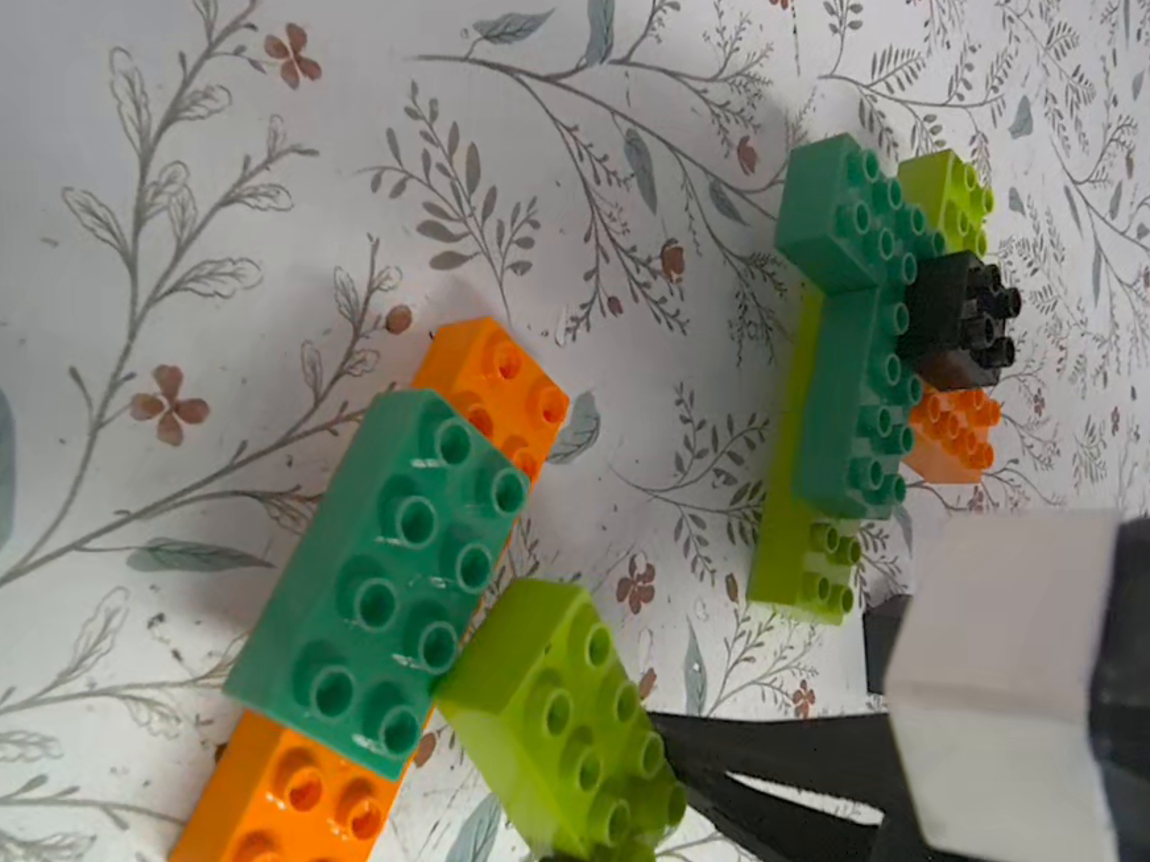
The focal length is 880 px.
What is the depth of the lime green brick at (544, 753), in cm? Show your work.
True size ≈ 3.4 cm
Edges: (490, 787), (638, 696)
Size in the image = √((638 − 490)² + (787 − 696)²) = 174 px
Distance = focal length × true size / size in the image = 880 × 3.4 / 174 = 17.2 cm
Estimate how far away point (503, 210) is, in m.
0.221
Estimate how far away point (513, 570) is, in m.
0.226
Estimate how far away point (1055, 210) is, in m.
0.482
